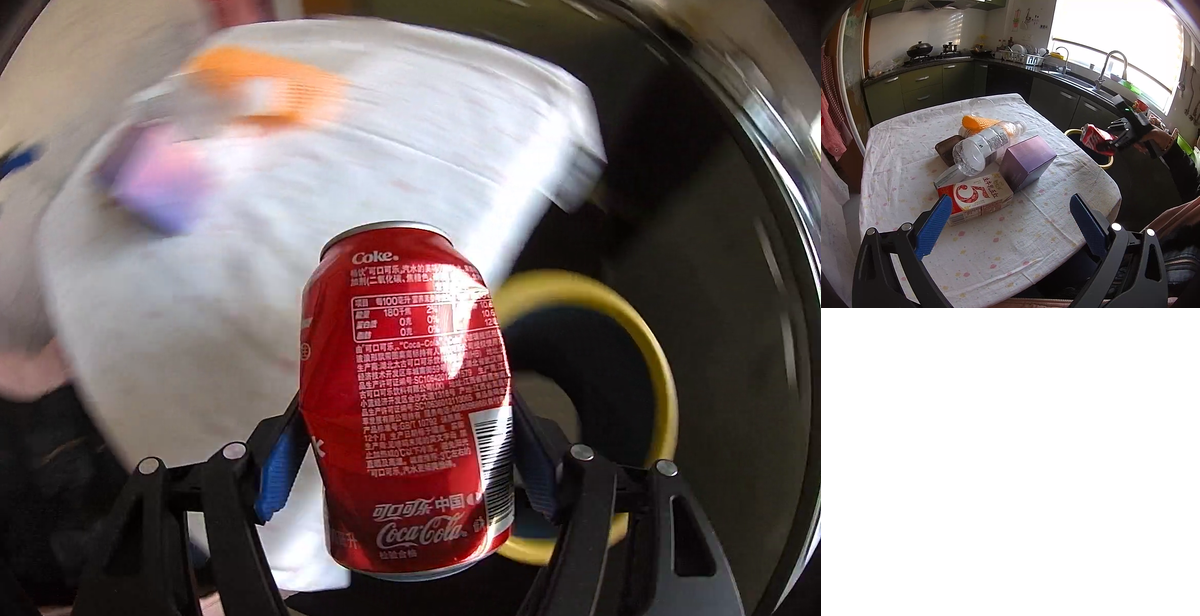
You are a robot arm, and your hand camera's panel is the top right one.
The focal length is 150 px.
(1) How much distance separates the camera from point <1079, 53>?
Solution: It's 1.083 m away.
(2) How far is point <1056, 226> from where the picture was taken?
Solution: Estimated at 0.222 m.
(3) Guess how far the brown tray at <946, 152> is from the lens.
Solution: 0.299 m or so.
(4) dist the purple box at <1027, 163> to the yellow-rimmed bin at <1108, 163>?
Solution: Best guess: 0.408 m.
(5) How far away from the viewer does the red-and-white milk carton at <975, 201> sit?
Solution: Somewhere near 0.202 m.
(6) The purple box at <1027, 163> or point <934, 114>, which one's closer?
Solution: That's the purple box at <1027, 163>.
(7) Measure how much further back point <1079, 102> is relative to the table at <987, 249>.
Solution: I'd say 0.626 m.
